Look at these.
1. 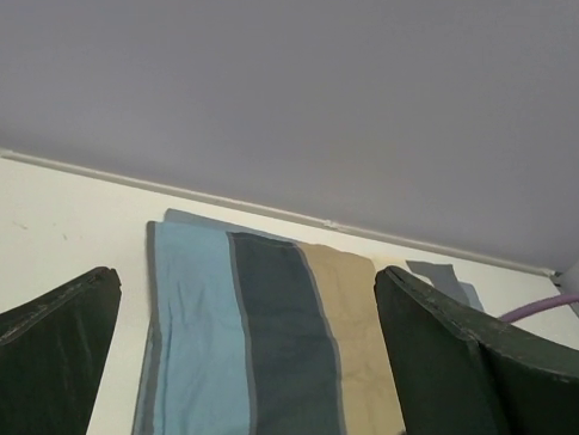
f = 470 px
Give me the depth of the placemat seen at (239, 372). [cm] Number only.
51.6
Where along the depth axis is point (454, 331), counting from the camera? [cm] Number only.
9.2
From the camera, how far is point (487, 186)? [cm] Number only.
84.6
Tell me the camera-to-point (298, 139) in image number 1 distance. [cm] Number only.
73.8
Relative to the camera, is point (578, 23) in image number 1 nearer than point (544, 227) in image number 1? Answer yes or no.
yes
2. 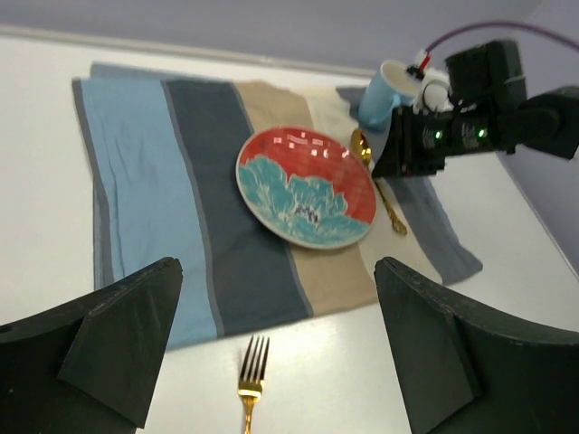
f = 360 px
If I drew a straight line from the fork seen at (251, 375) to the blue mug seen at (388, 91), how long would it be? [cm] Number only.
47.8
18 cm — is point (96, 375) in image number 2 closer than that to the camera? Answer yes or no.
yes
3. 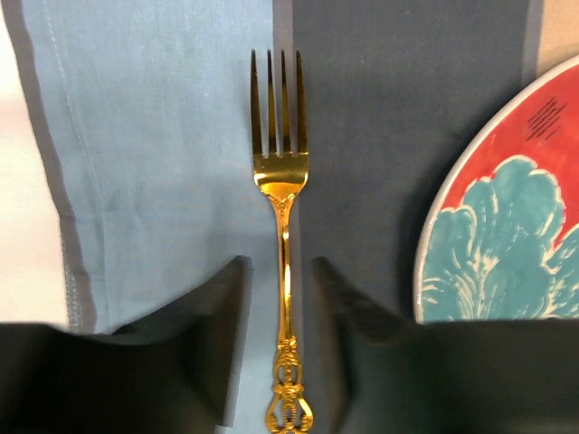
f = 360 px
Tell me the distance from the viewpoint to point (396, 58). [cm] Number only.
15.4
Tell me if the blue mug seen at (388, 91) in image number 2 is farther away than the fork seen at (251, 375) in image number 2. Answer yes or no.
yes
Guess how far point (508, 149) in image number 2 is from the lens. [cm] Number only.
38.4
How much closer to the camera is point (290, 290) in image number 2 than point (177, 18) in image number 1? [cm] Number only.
16.1
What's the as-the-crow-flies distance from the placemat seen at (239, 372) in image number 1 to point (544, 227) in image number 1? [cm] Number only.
70.7
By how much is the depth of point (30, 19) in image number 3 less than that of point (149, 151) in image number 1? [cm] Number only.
57.5
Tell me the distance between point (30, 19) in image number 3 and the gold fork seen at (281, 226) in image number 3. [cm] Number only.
13.6
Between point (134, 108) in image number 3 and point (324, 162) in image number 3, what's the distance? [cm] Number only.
8.7
